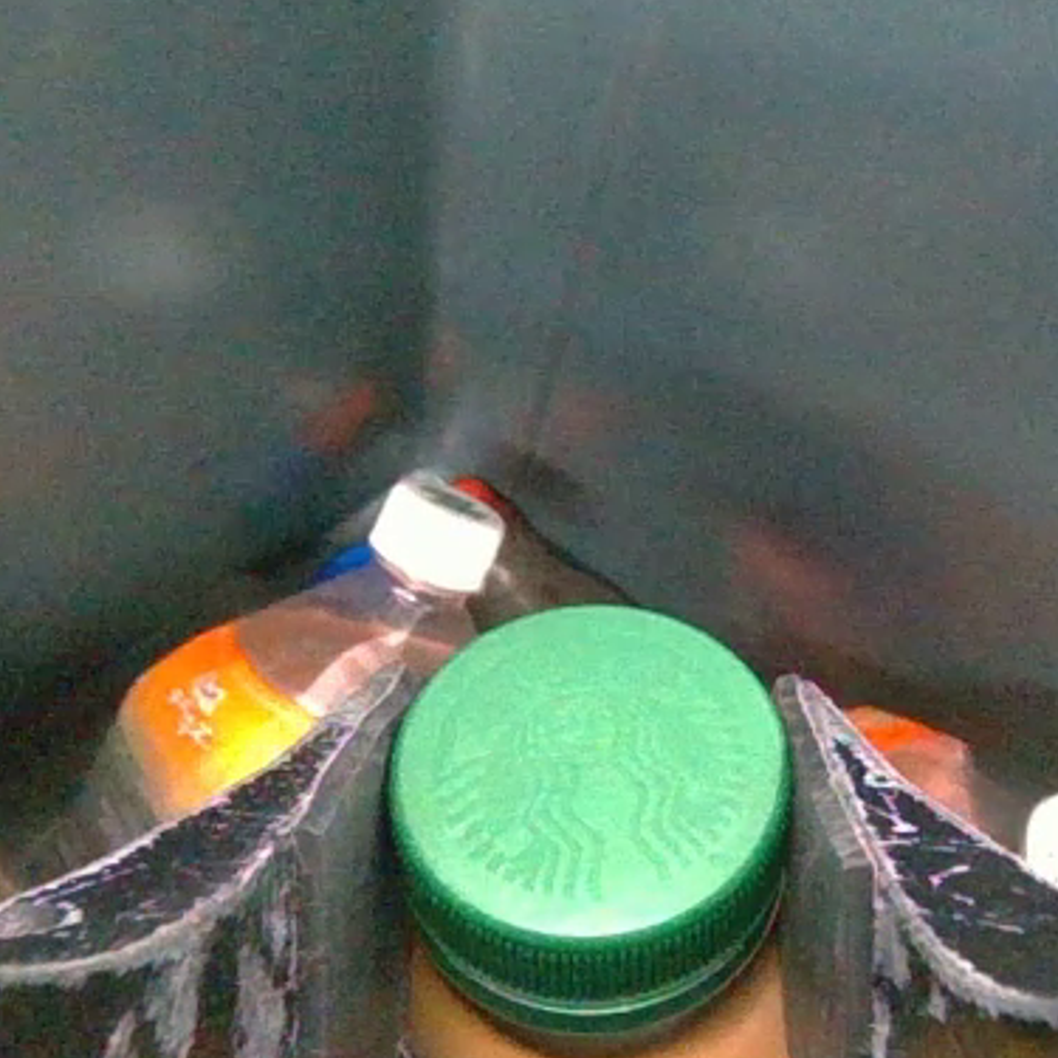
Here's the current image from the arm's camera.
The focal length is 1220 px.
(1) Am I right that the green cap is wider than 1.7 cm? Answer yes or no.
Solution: yes
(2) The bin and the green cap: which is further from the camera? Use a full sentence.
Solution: Of the bin and the green cap, the one sitting further away is the bin.
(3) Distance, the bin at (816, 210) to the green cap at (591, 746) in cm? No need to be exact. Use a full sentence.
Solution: Taking depth into account, the bin at (816, 210) and the green cap at (591, 746) are 12 cm apart.
